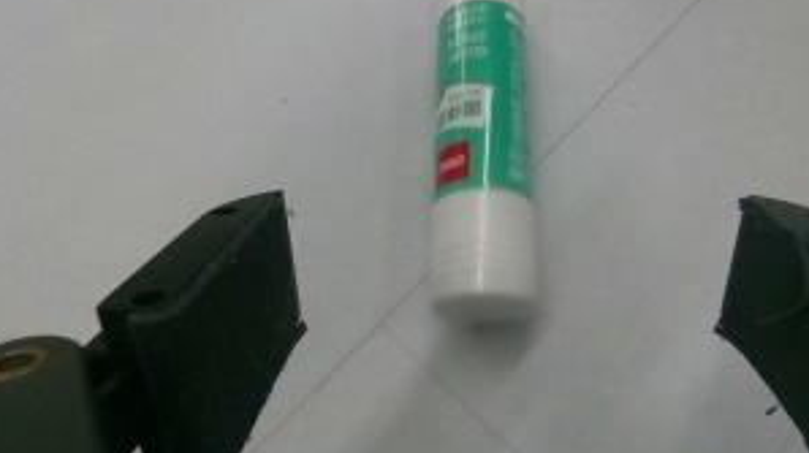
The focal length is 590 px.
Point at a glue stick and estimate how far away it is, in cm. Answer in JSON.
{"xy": [481, 134], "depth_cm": 14.0}
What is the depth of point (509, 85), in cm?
14.6
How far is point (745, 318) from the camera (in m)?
0.10
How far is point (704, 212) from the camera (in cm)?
15.5
